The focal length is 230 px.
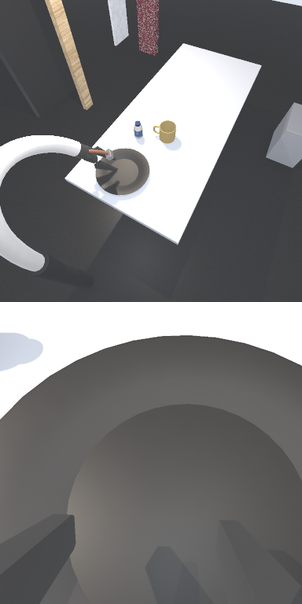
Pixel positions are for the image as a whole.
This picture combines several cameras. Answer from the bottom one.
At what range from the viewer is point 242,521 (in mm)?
132

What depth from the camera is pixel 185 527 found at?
13.4cm

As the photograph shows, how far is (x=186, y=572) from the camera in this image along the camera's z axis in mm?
124

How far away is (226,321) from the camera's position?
220 millimetres

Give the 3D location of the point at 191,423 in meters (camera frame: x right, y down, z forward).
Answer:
(0.031, -0.022, 0.166)

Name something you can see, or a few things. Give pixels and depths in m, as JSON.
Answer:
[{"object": "plate", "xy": [193, 467], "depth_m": 0.151}]

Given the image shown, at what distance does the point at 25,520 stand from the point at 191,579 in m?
0.100

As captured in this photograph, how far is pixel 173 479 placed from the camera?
5.84 inches

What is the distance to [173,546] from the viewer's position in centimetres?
13.0

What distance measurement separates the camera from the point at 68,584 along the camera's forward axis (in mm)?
127

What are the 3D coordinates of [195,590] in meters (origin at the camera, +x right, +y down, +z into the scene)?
(0.025, 0.074, 0.120)

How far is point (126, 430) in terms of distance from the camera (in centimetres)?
16.8
